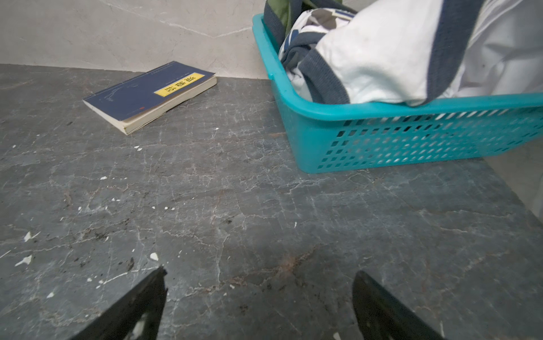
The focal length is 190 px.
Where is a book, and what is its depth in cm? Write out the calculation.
Pixel: (134, 102)
Edges: (103, 117), (204, 70)
Span in pixels = √((204 − 103)² + (117 − 70)²) = 111 px
Actual span ≈ 18.3 cm
Distance = focal length × actual span / span in pixels = 190 × 18.3 / 111 = 31.3 cm
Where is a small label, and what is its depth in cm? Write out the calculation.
Pixel: (189, 79)
Edges: (158, 94), (200, 74)
Span in pixels = √((200 − 158)² + (94 − 74)²) = 47 px
Actual span ≈ 8.5 cm
Distance = focal length × actual span / span in pixels = 190 × 8.5 / 47 = 34.4 cm
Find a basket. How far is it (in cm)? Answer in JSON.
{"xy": [370, 135], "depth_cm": 17.5}
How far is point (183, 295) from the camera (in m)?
0.153
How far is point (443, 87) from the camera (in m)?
0.119
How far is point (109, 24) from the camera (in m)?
0.373
